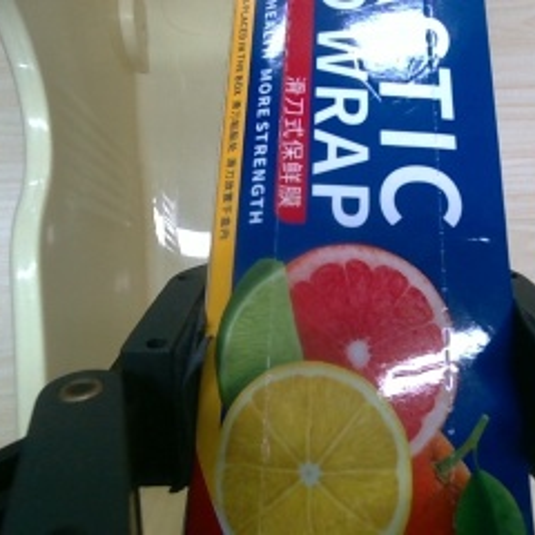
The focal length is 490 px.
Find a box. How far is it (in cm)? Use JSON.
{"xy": [360, 422], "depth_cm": 7.8}
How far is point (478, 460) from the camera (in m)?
0.078
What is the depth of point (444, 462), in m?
0.077
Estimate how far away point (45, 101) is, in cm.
18.1
